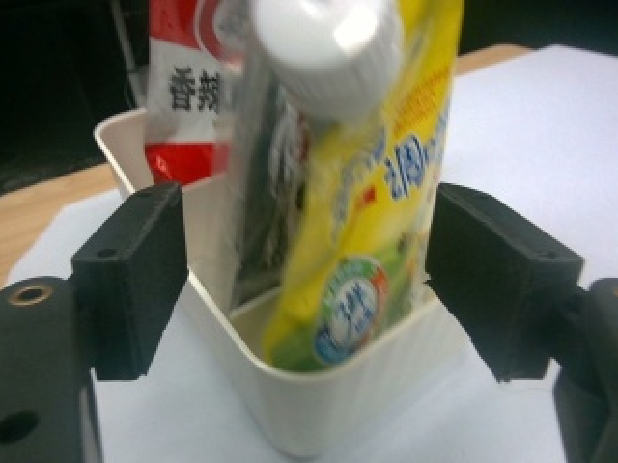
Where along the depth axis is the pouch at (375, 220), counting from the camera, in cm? about 15 cm
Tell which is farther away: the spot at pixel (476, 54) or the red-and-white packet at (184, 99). the spot at pixel (476, 54)
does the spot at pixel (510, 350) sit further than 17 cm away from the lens no
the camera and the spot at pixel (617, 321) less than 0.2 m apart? yes
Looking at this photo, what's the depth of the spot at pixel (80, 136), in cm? about 157 cm
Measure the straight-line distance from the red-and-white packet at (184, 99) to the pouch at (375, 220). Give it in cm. about 17 cm
